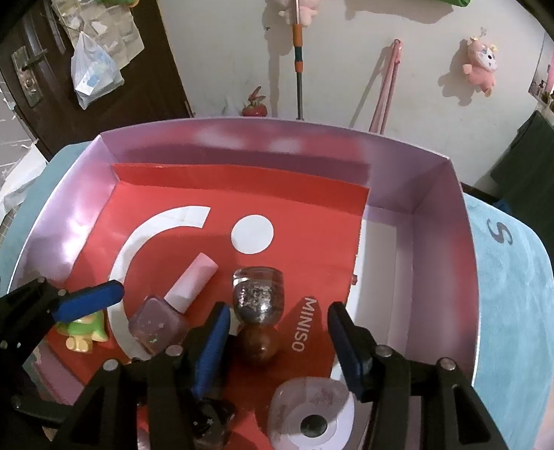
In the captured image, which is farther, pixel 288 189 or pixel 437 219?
pixel 288 189

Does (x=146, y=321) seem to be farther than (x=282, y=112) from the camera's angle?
No

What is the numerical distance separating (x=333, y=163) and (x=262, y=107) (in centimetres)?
106.9

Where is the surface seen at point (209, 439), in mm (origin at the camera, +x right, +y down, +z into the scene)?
(-38, 115, 80)

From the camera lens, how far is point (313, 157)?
0.502 ft

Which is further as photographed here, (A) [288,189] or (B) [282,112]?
(B) [282,112]

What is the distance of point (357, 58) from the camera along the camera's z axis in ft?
2.429

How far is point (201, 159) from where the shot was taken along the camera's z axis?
0.180 m

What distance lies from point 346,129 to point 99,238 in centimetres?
24.0

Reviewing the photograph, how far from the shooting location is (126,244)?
17.6cm

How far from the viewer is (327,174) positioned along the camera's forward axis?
0.527ft

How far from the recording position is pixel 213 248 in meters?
0.167

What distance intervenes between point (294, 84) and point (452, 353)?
1.146 metres

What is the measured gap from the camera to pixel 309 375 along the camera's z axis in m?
0.114

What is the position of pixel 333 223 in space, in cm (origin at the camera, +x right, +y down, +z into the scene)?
(4.1, -0.2, 16.3)

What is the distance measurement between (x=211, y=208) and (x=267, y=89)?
1.067 meters

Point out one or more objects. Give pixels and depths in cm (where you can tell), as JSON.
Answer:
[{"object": "box", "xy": [441, 228], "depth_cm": 11.4}, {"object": "glitter jar", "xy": [259, 295], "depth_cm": 11.9}, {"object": "mop handle", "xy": [297, 57], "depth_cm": 70.2}, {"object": "brown ball", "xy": [256, 344], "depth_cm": 10.8}, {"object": "blue cloth", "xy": [509, 288]}]

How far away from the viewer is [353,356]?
7.3cm
